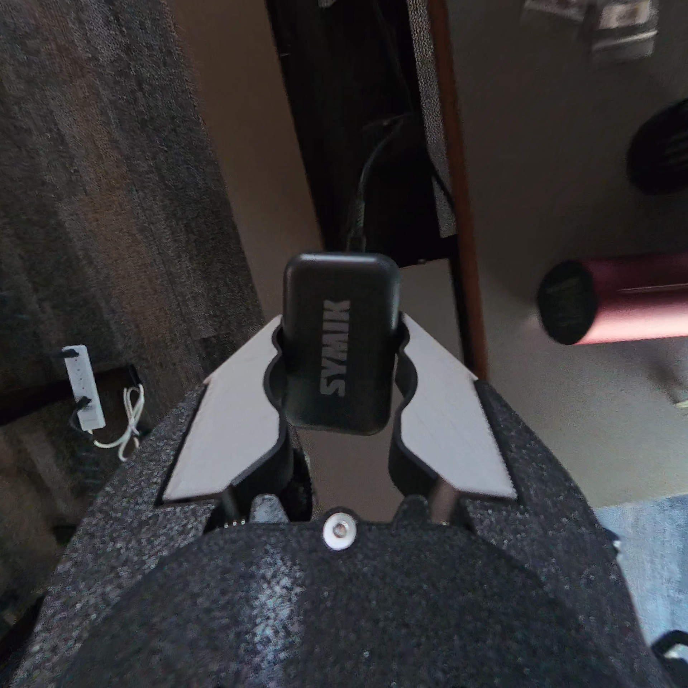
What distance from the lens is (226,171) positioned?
218 millimetres

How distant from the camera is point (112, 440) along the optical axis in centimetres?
107.3

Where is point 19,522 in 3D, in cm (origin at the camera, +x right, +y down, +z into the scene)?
(-131.3, 72.4, 116.8)

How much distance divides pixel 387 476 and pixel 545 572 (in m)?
0.247

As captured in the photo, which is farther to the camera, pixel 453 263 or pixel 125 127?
pixel 125 127

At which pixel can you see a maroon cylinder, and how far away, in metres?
(633, 297), 0.179 metres

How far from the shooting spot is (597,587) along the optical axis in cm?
4.8

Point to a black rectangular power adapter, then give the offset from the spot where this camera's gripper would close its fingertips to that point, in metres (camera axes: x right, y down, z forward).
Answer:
(337, 346), offset (-0.003, 0.015, -0.039)

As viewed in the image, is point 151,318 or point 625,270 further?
point 151,318

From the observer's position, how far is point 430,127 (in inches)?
8.36

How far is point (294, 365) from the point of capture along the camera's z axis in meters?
0.118

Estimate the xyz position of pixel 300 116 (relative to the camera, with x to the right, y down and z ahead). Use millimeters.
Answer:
(-31, -164, 208)

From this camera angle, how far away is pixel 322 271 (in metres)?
0.110

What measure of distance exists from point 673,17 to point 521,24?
9.9 cm

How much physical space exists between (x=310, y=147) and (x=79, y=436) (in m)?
1.378

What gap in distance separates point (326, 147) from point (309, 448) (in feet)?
0.828

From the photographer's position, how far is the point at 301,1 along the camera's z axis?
0.192m

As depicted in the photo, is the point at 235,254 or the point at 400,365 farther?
the point at 235,254

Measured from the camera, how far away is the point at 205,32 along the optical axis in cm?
19.7
